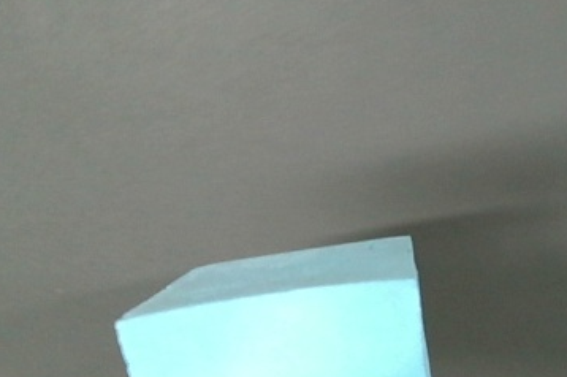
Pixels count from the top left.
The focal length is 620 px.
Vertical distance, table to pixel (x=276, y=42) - 0.000 metres.
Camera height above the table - 0.269 metres.
